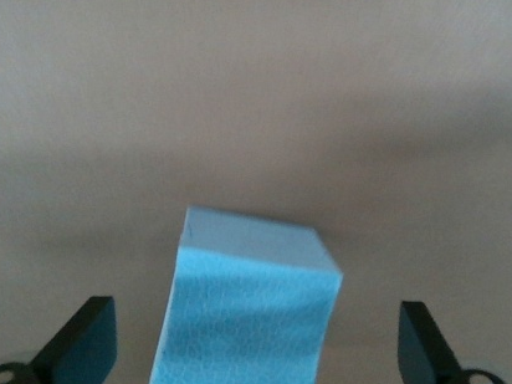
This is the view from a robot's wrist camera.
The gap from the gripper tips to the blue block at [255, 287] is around 1.6 centimeters.
